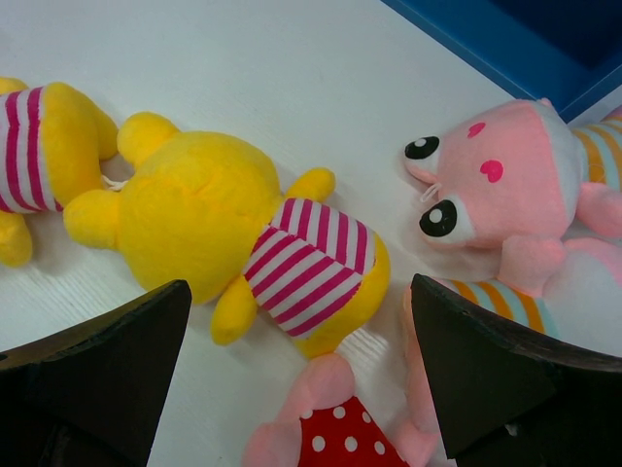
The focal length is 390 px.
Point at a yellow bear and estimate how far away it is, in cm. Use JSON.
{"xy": [204, 216], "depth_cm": 22.0}
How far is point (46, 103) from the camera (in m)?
0.232
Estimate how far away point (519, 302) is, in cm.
22.8
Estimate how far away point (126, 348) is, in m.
0.099
